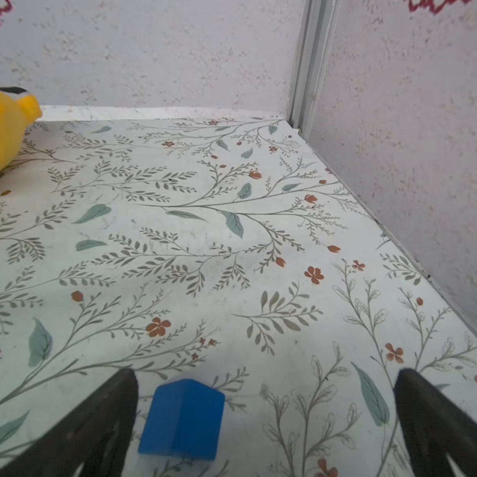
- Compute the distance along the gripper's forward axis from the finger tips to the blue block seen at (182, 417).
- 1.9 centimeters
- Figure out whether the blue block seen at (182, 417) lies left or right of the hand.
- left
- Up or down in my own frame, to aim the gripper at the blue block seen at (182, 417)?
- down
